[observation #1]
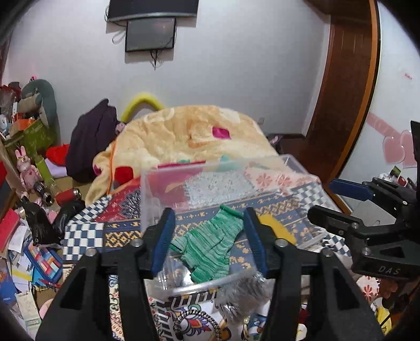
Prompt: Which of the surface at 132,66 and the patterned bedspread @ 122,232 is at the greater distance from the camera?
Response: the surface at 132,66

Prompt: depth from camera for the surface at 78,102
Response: about 1.012 metres

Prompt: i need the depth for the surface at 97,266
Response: about 0.056 metres

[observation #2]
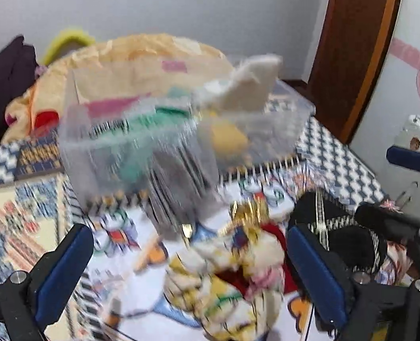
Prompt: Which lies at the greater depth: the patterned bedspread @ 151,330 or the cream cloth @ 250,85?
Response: the cream cloth

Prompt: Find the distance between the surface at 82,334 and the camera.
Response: about 0.127 metres

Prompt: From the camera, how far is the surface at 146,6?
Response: about 1.243 metres

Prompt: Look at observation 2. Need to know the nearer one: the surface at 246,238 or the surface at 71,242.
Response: the surface at 71,242

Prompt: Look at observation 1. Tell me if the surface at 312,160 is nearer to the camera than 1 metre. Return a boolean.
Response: false

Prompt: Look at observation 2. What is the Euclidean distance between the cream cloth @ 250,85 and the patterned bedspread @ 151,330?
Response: about 0.259 metres

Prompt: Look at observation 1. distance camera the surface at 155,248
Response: about 0.076 metres

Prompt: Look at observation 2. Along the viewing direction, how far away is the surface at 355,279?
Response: about 0.072 metres

